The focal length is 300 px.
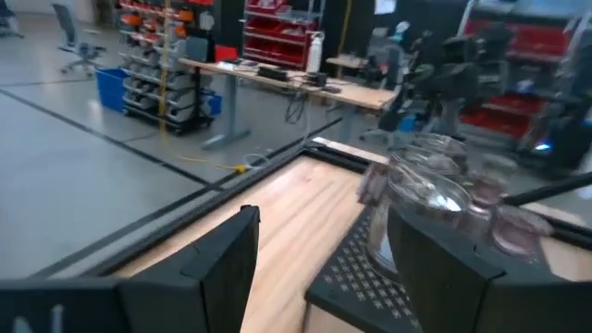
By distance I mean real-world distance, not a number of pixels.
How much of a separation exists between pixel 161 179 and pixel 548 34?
444.1cm

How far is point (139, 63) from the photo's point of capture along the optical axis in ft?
10.234

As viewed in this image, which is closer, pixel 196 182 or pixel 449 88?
pixel 449 88

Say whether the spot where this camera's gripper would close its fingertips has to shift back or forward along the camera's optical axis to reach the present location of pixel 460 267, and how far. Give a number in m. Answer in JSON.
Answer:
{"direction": "back", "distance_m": 0.043}

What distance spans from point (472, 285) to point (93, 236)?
2004 millimetres

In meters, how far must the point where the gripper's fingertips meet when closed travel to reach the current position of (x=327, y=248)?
0.438

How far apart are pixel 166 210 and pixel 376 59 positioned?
2.512 m

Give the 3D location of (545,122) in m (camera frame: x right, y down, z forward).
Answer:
(2.830, -0.539, 3.394)

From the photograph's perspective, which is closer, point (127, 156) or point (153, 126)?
point (127, 156)

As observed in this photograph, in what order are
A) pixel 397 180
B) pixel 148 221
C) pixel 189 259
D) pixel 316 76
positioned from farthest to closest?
pixel 316 76, pixel 148 221, pixel 397 180, pixel 189 259

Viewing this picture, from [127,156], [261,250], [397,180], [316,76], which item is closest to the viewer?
[397,180]

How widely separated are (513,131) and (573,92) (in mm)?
662

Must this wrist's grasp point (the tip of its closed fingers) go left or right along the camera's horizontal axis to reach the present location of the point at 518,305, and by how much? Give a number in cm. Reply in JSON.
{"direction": "right", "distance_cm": 2.8}

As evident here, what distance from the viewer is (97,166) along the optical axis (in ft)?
7.657

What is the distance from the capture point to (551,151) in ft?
11.035

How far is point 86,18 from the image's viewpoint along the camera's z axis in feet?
16.555

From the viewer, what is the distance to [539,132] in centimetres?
342.8

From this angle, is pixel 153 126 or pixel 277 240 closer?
pixel 277 240

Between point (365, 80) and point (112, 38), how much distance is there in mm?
4542

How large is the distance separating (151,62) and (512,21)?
415.5cm

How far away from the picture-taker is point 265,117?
13.239ft

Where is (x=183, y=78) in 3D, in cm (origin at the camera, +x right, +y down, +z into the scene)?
(-115.3, -91.8, 299.6)

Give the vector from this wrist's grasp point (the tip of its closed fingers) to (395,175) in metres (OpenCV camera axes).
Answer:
(0.083, -0.014, 0.177)

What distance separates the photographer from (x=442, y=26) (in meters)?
3.852

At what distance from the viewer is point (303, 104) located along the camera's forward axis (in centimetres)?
319.3

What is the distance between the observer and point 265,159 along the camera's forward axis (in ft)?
9.578

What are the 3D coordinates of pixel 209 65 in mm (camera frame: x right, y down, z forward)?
(-765, -898, 2568)
